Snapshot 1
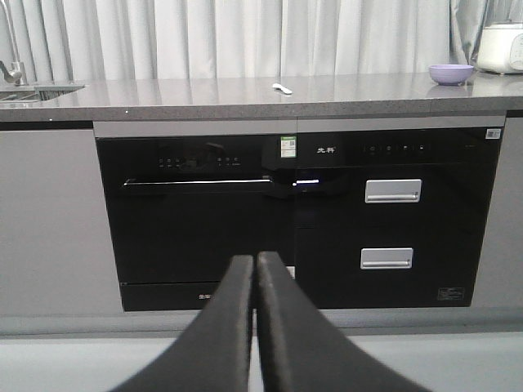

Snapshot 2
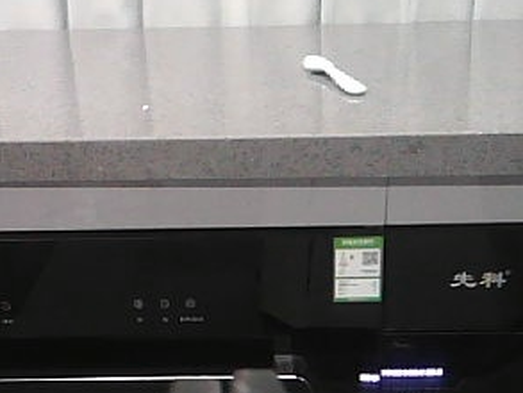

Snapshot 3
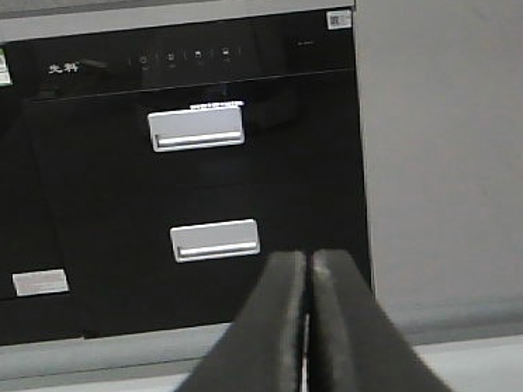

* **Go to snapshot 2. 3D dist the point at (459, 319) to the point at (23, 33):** 81cm
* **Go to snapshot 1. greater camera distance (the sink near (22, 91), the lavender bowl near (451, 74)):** The sink
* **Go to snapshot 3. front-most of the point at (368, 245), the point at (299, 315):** The point at (299, 315)
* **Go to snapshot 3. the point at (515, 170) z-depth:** 128cm
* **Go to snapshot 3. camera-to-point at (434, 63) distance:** 118cm
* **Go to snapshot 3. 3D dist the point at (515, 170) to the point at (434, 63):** 27cm
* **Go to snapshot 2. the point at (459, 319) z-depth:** 84cm
